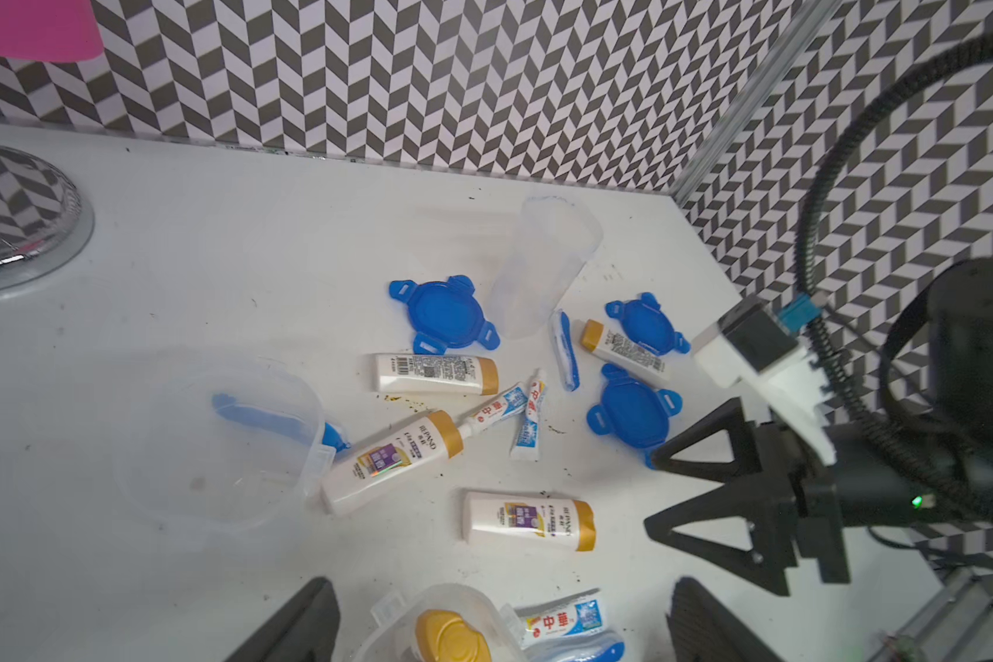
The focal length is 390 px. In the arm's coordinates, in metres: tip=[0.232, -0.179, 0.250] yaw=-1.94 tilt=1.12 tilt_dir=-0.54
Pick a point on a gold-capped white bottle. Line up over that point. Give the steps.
Gold-capped white bottle: at (452, 648)
Spot straight below the gripper: (375, 643)
Error right in the picture ≈ 0.024 m
Error up in the picture ≈ -0.007 m
Picture right, in the arm's axes = (cos(yaw), sin(yaw)) = (cos(-1.94), sin(-1.94)) = (-0.361, -0.933)
Picture up, in the arm's axes = (-sin(yaw), cos(yaw)) = (0.933, -0.361)
Move = error right * picture right + error up * picture up = 0.024 * (-0.361, -0.933) + (-0.007) * (0.933, -0.361) = (-0.015, -0.020) m
Target = tip + move = (0.232, -0.179) + (-0.015, -0.020) = (0.217, -0.199) m
Distance to move = sqrt((-0.015)^2 + (-0.020)^2) = 0.025 m
Already lined up (within 0.02 m)? 0.025 >= 0.02, so no
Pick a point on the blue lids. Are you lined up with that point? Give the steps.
Blue lids: at (441, 314)
Spot straight below the gripper: (375, 643)
Error right in the picture ≈ 0.029 m
Error up in the picture ≈ 0.286 m
Picture right, in the arm's axes = (cos(yaw), sin(yaw)) = (cos(-1.94), sin(-1.94)) = (-0.361, -0.933)
Picture up, in the arm's axes = (-sin(yaw), cos(yaw)) = (0.933, -0.361)
Move = error right * picture right + error up * picture up = 0.029 * (-0.361, -0.933) + 0.286 * (0.933, -0.361) = (0.256, -0.130) m
Target = tip + move = (0.232, -0.179) + (0.256, -0.130) = (0.488, -0.309) m
Distance to move = sqrt(0.256^2 + (-0.130)^2) = 0.287 m
Lined up (within 0.02 m)? 0.287 >= 0.02, so no
